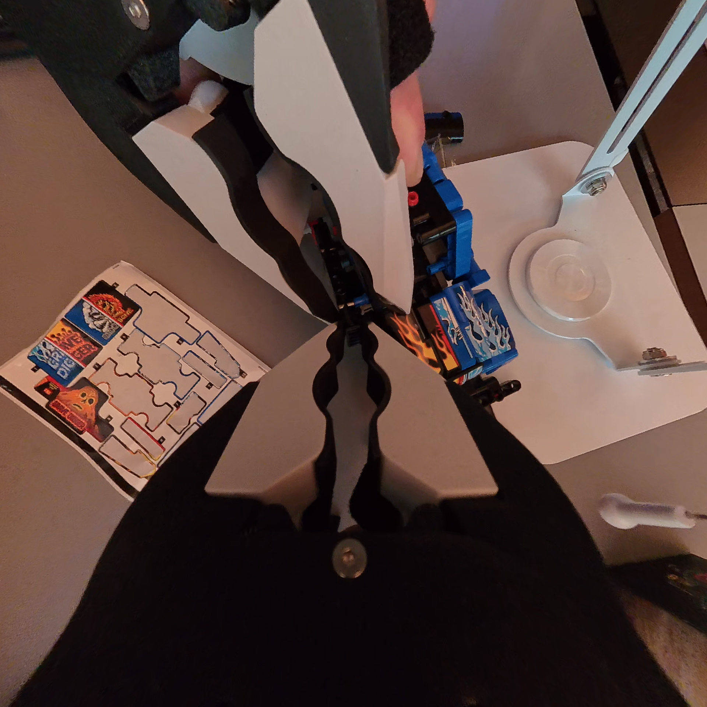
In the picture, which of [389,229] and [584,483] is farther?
[584,483]

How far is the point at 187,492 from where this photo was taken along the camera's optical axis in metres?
0.063

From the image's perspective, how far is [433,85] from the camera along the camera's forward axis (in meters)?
0.251

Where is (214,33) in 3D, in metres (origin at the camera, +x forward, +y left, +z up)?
(0.082, 0.039, 0.089)

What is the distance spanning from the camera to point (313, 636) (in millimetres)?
41

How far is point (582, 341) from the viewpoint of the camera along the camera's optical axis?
8.31 inches

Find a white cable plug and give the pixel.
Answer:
(635, 516)

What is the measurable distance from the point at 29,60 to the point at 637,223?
0.489 metres

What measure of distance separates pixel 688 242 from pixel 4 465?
501 mm

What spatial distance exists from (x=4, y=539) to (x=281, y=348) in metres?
0.186

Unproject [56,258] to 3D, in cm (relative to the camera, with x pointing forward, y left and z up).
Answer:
(20.1, 20.1, 6.4)

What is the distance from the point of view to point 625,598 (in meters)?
0.164

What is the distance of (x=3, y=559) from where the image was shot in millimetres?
165

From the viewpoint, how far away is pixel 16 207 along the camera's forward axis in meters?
0.206

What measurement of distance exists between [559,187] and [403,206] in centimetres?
22.0

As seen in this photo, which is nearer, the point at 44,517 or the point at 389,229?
the point at 389,229

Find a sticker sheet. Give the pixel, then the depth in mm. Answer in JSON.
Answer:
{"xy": [134, 375], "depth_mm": 190}

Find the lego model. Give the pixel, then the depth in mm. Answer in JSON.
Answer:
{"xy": [461, 245], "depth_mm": 134}

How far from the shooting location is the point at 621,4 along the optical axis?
28.3 centimetres

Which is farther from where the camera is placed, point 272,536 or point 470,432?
point 470,432
